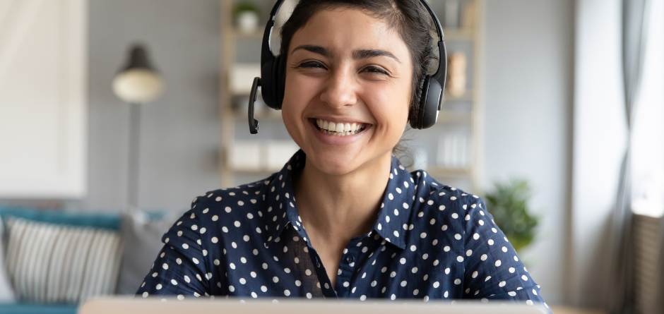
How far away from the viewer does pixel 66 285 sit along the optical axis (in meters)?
2.54

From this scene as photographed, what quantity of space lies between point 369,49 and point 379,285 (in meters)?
0.43

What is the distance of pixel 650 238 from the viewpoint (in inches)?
134

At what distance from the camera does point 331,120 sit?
97 cm

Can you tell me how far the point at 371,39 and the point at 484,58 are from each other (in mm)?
3622

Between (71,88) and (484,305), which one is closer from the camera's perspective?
(484,305)

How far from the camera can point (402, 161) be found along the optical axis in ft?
5.25

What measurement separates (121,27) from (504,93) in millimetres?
3166

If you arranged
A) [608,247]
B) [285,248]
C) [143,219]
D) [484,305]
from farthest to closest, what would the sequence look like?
1. [608,247]
2. [143,219]
3. [285,248]
4. [484,305]

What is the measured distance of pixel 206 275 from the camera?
1.02 metres

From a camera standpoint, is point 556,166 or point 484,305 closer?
point 484,305

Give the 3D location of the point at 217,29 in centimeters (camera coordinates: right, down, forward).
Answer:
(-94, -105, 448)

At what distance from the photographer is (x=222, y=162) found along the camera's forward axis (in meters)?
4.43

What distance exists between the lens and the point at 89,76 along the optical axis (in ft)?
14.9

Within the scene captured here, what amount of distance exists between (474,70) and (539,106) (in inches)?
23.2

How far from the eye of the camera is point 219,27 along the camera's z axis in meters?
4.47

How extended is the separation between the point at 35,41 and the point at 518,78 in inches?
153

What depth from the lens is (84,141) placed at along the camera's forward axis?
453 cm

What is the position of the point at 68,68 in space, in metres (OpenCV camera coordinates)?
(-2.15, -0.72, 4.45)

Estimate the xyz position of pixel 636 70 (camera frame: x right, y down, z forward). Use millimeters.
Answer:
(1999, -570, 3576)

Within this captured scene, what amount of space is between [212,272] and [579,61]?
153 inches

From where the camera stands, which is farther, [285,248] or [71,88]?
[71,88]

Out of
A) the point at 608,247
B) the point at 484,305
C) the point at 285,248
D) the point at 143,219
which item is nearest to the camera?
the point at 484,305
